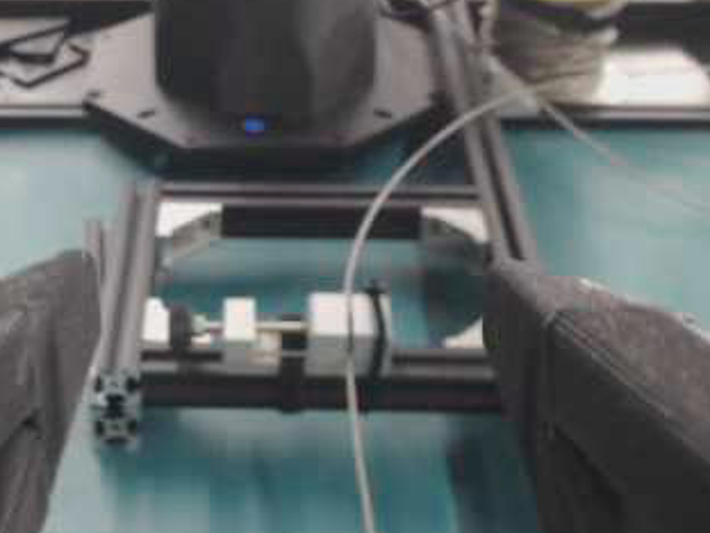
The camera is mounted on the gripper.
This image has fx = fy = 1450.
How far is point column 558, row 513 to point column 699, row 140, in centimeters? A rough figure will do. Around 70 centimeters.
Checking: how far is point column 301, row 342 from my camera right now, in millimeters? Looks like 575 millimeters.
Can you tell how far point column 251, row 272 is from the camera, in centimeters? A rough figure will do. Approximately 68 centimeters.
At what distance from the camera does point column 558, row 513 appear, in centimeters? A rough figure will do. 14 centimeters from the camera.
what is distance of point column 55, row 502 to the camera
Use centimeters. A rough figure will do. Approximately 55 centimeters.
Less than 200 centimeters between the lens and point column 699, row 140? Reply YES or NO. YES.
